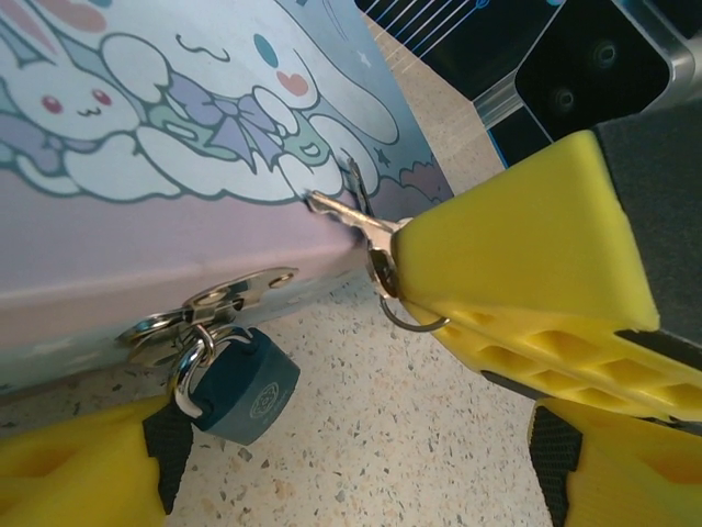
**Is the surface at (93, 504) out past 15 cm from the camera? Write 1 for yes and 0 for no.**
0

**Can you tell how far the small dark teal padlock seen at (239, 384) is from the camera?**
~9.4 cm

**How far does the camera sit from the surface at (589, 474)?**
~7.1 cm

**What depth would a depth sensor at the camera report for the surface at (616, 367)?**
~7.3 cm

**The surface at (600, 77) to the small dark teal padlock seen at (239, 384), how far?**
~13.7 cm

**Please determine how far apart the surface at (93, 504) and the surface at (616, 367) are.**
~8.6 cm

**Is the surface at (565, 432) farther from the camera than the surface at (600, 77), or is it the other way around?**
The surface at (600, 77)

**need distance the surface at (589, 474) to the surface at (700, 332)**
~3.0 cm

